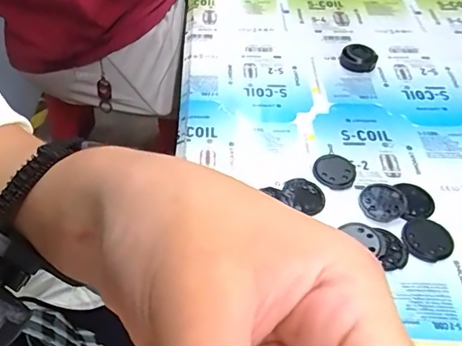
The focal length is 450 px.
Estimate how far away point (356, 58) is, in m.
0.405
